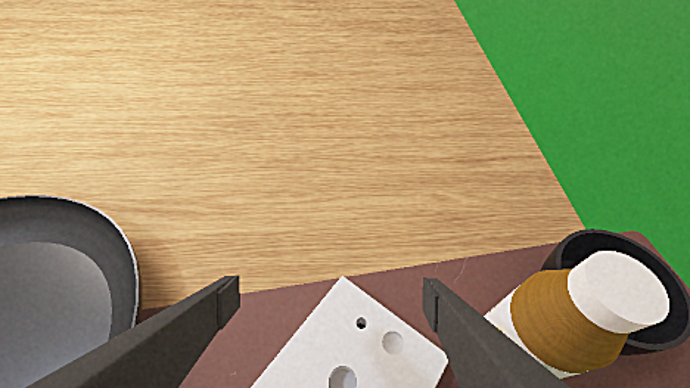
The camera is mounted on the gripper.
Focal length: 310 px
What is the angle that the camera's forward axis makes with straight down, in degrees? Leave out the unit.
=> 37
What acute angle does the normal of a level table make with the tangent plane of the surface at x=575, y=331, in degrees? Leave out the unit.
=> 22
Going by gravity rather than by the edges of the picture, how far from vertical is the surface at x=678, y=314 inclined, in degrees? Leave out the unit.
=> 1
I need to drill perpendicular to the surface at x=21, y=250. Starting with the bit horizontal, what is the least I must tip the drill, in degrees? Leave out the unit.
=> 89
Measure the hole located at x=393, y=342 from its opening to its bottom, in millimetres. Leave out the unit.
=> 5
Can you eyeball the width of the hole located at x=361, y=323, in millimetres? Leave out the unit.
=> 8
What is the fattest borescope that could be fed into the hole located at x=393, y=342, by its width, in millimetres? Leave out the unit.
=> 15
